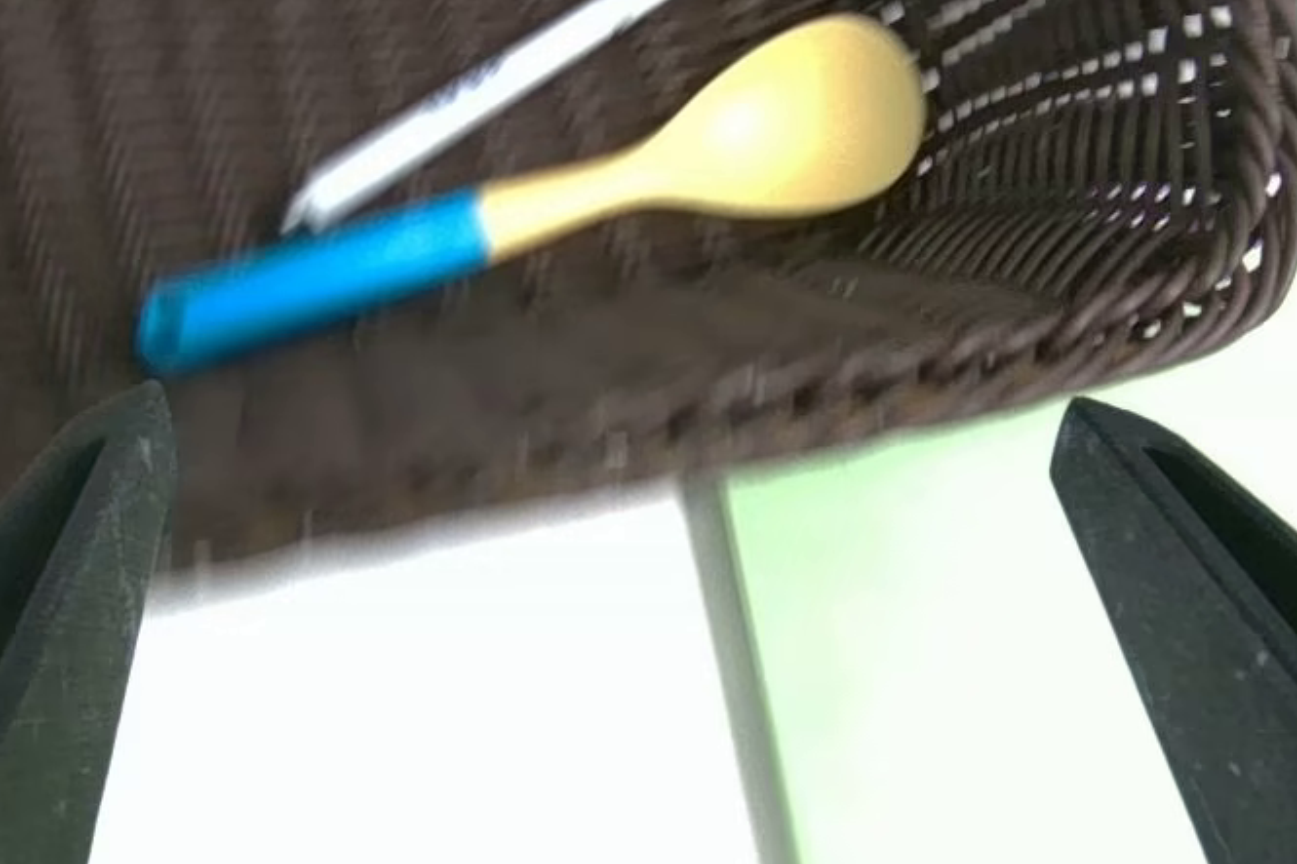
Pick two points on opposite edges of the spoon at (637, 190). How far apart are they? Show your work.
True size ≈ 17.9 cm
Edges: (189, 371), (919, 77)
Size in pixels = √((919 − 189)² + (371 − 77)²) = 787 px
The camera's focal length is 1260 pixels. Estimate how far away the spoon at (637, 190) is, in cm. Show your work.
Depth = focal length × true size ÷ size in pixels = 1260 × 17.9 ÷ 787 = 28.7 cm
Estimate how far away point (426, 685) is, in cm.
30.1
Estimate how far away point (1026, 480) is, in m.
0.314
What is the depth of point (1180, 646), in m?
0.100
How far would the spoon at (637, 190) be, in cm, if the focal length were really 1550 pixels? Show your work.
Depth = focal length × true size ÷ size in pixels = 1550 × 17.9 ÷ 787 = 35.3 cm
